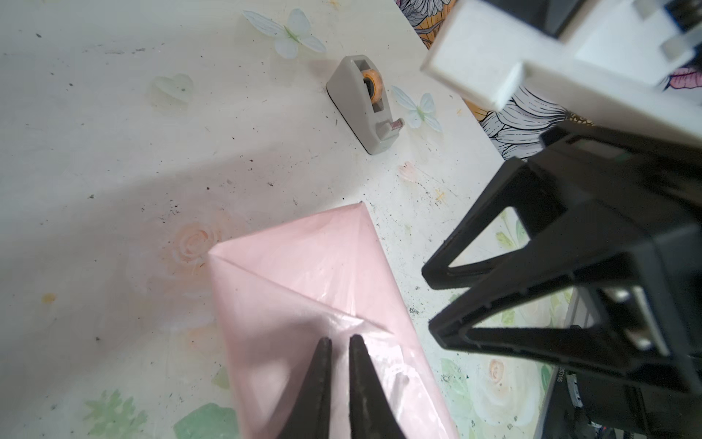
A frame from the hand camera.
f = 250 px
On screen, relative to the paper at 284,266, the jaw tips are lower.
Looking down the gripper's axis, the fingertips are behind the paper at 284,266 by 22 mm.
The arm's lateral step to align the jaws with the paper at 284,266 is 23 mm to the left.
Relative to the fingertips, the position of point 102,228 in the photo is higher.
